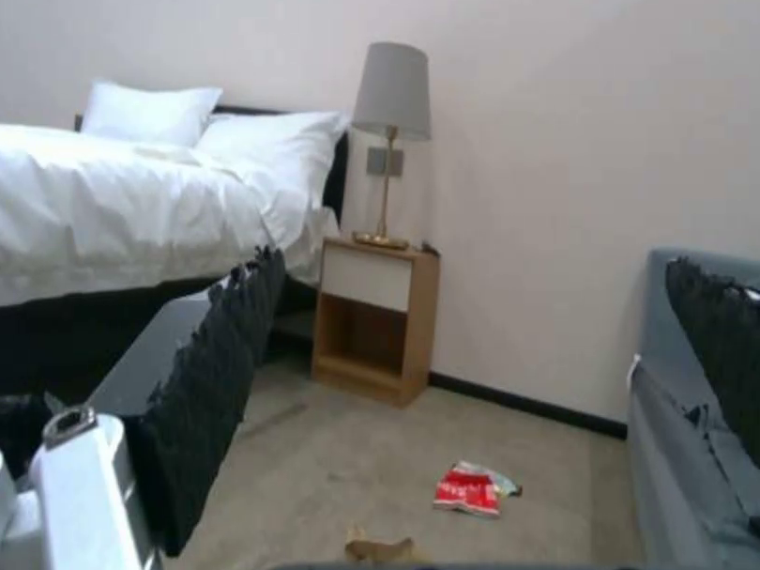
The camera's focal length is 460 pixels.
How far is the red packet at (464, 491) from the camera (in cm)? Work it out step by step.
True size ≈ 16.3 cm
Endpoints: (436, 487), (497, 497)
Size in pixels = sqrt((497 - 436)^2 + (497 - 487)^2) = 62 px
Distance from the camera = focal length * true size / size in pixels = 460 * 16.3 / 62 = 120.9 cm
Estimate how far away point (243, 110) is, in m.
2.280
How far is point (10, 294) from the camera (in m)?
0.850
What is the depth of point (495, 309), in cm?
196.5
